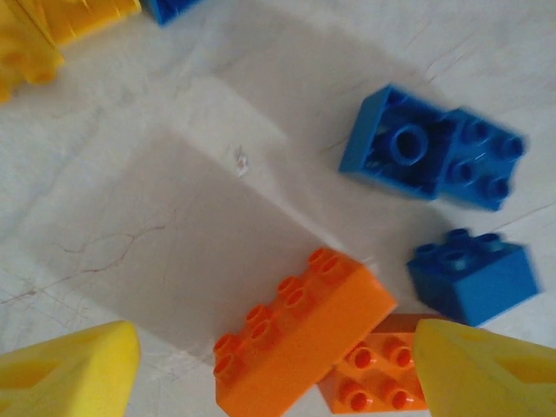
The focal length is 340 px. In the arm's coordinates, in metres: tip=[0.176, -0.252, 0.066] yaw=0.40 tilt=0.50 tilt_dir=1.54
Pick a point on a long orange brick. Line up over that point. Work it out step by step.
Long orange brick: pixel (300, 343)
Spot straight below the gripper: (255, 304)
Error right in the image: about 0.011 m
Error up in the image: about -0.008 m
Image right, in the arm's axes = (cos(yaw), sin(yaw)) = (cos(0.40), sin(0.40)) = (0.921, 0.389)
Image up, in the arm's axes = (-sin(yaw), cos(yaw)) = (-0.389, 0.921)
Move = error right * image right + error up * image up = 0.011 * (0.921, 0.389) + (-0.008) * (-0.389, 0.921) = (0.013, -0.003) m
Goal = tip + move = (0.176, -0.252) + (0.013, -0.003) = (0.189, -0.255) m
Distance to move = sqrt(0.013^2 + (-0.003)^2) = 0.013 m
Lined up before the move (within 0.02 m)? 0.013 < 0.02, so yes
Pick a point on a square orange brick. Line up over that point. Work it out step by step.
Square orange brick: pixel (373, 384)
Spot straight below the gripper: (255, 304)
Error right in the image: about 0.044 m
Error up in the image: about -0.030 m
Image right, in the arm's axes = (cos(yaw), sin(yaw)) = (cos(0.40), sin(0.40)) = (0.921, 0.389)
Image up, in the arm's axes = (-sin(yaw), cos(yaw)) = (-0.389, 0.921)
Move = error right * image right + error up * image up = 0.044 * (0.921, 0.389) + (-0.030) * (-0.389, 0.921) = (0.052, -0.011) m
Goal = tip + move = (0.176, -0.252) + (0.052, -0.011) = (0.228, -0.263) m
Distance to move = sqrt(0.052^2 + (-0.011)^2) = 0.053 m
Lined up before the move (within 0.02 m)? 0.053 >= 0.02, so no
